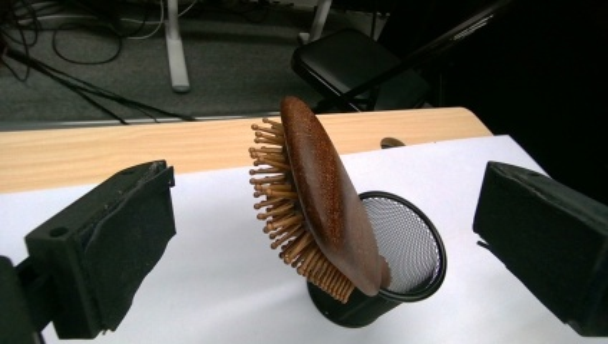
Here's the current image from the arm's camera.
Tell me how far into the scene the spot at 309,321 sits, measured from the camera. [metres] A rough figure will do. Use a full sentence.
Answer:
From the lens, the spot at 309,321 is about 0.28 metres away.
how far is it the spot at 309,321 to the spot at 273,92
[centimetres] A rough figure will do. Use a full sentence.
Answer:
The spot at 309,321 and the spot at 273,92 are 134 centimetres apart.
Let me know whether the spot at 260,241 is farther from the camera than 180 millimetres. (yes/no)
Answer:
yes
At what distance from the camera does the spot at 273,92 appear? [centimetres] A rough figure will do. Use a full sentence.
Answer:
The spot at 273,92 lies at roughly 151 centimetres from the camera.
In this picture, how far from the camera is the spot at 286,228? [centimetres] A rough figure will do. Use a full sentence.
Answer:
The distance between the lens and the spot at 286,228 is 12 centimetres.
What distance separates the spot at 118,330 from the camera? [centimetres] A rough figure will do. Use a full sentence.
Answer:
In this image, the depth of the spot at 118,330 is roughly 24 centimetres.
